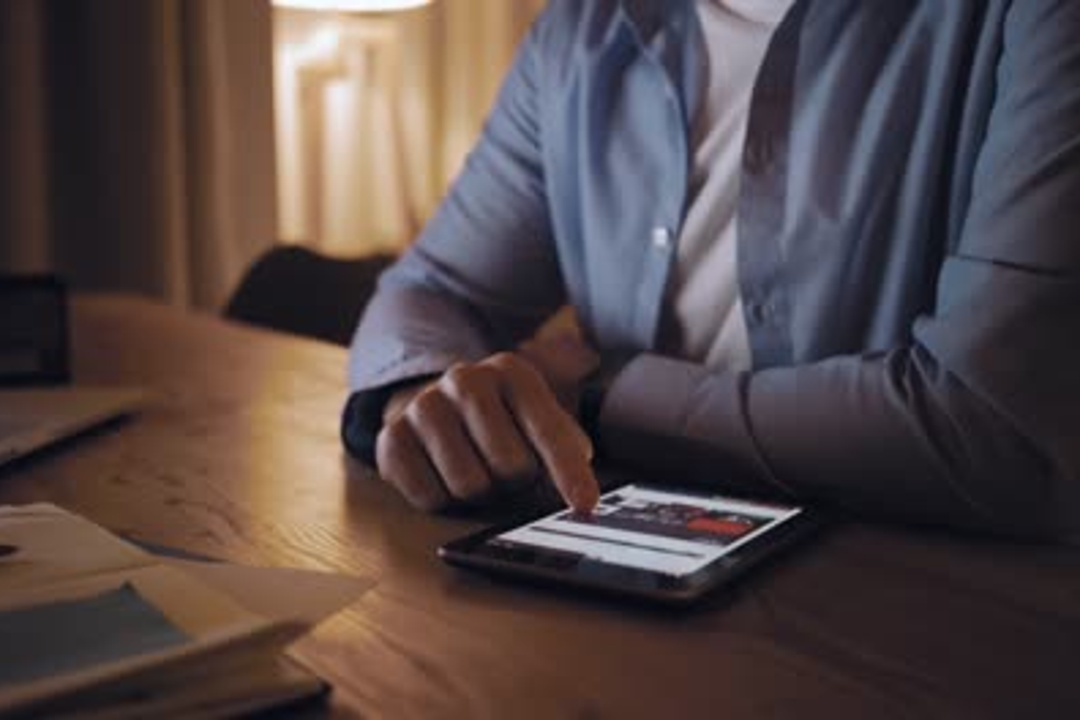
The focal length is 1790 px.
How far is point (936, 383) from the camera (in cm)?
101.9
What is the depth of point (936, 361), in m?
1.03
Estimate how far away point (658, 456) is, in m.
1.07
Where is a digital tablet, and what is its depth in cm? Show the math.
Pixel: (639, 544)
Endpoints: (443, 557), (819, 525)
Size in pixels = sqrt((819 - 443)**2 + (557 - 525)**2) = 377 px
Physical size ~ 18.6 cm
Distance = focal length * physical size / size in pixels = 1790 * 18.6 / 377 = 88.3 cm
